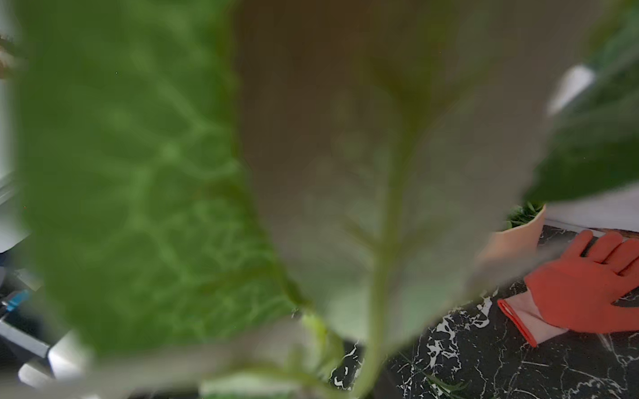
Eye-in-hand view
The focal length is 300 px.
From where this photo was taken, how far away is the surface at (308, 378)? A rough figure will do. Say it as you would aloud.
Seventy-eight millimetres
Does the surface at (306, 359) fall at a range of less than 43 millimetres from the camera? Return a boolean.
False
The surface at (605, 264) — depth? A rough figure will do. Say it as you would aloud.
Four hundred twenty millimetres
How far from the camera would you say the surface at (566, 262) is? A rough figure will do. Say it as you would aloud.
Four hundred thirty-six millimetres
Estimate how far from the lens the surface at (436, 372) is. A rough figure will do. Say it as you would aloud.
Four hundred twenty-four millimetres
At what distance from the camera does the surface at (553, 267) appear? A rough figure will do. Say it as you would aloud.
Four hundred thirty-six millimetres
